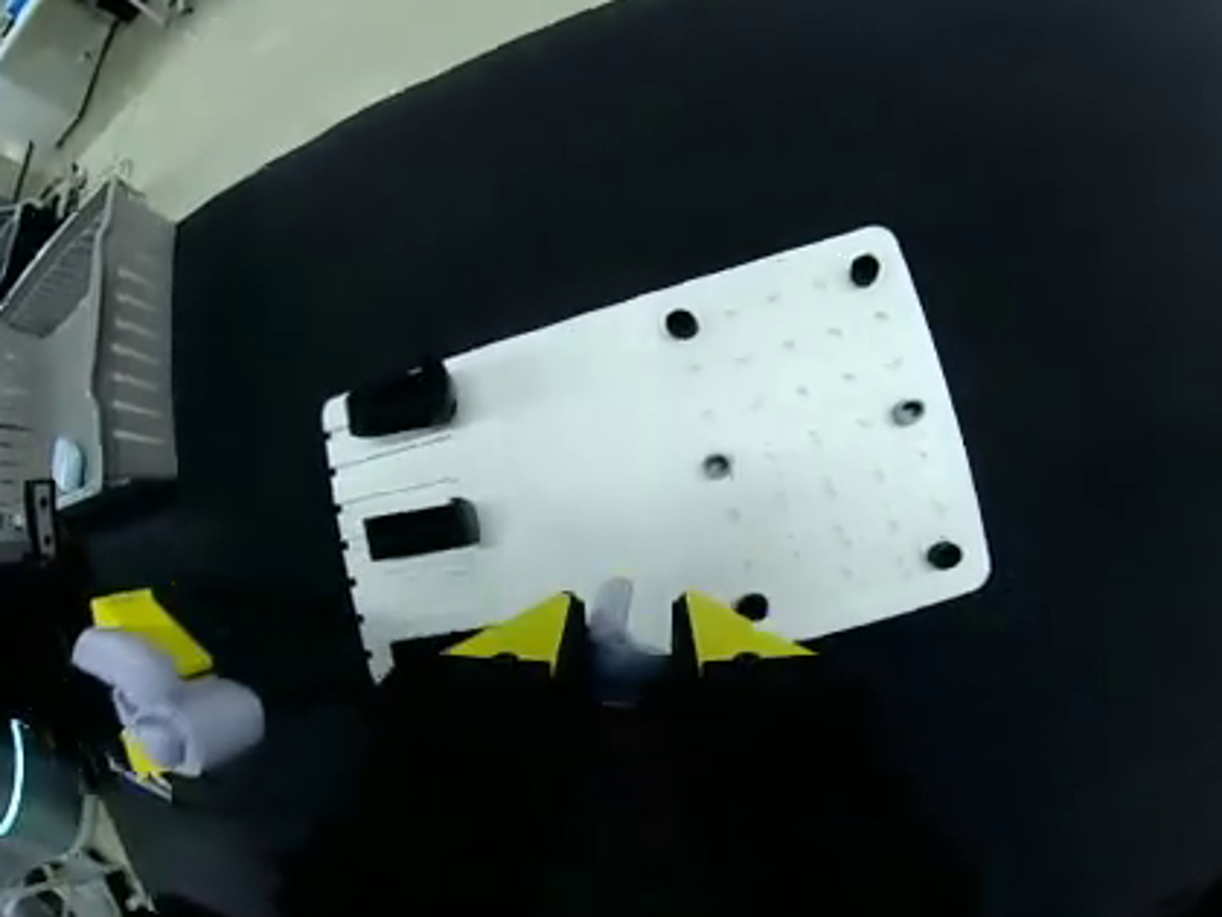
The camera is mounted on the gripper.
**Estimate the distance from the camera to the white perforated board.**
~24.7 centimetres

